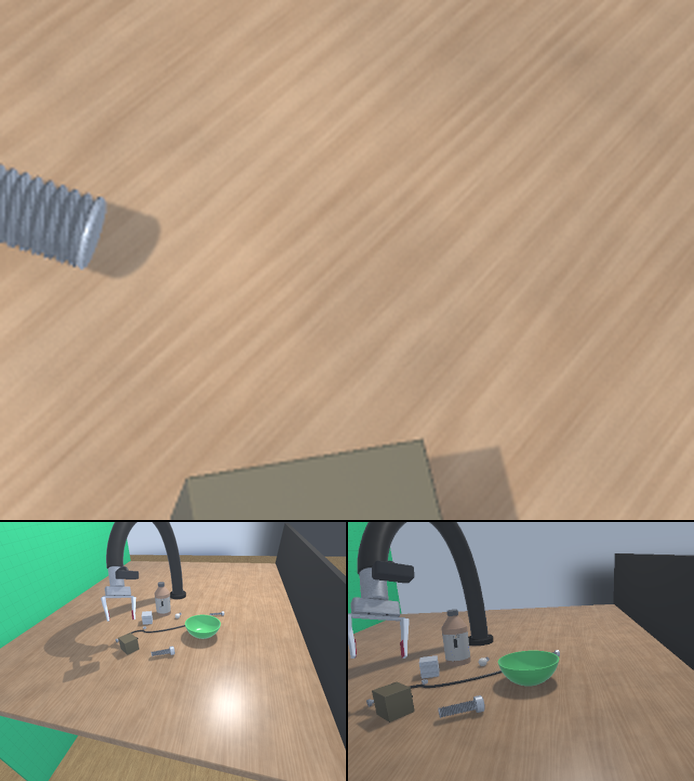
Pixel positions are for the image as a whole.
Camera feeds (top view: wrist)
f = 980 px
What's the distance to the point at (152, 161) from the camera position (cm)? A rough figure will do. Approximately 28 cm.
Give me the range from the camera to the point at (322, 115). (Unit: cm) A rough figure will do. Approximately 30 cm.
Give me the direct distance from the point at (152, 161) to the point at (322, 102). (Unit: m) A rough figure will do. Approximately 0.06 m.
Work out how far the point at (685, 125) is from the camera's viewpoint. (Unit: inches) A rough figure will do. Approximately 13 in.
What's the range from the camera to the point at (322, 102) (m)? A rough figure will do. Approximately 0.30 m.
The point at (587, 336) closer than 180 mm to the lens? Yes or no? No.
